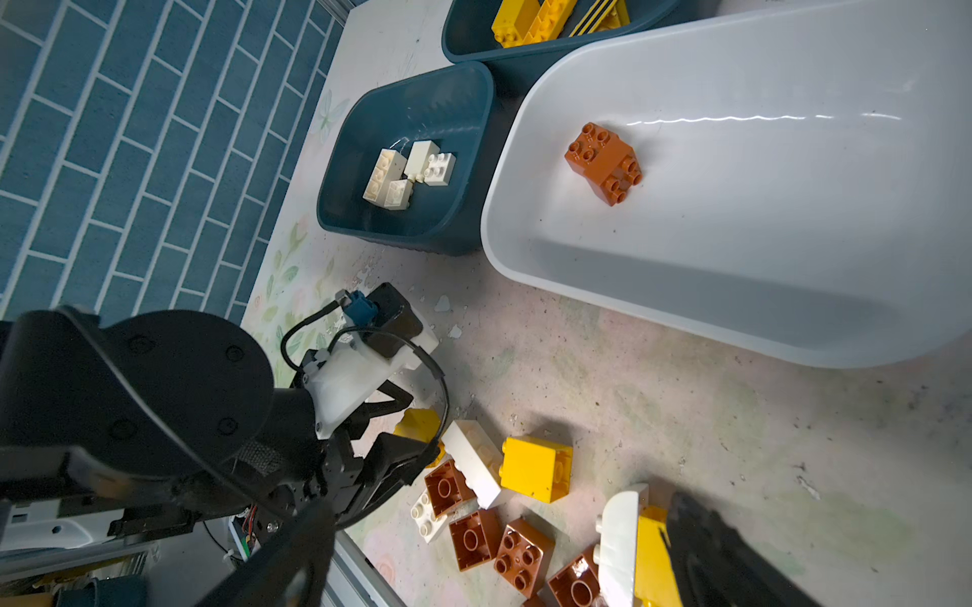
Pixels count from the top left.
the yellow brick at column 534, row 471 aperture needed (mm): 48
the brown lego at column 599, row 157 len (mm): 57
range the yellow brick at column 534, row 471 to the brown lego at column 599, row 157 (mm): 212
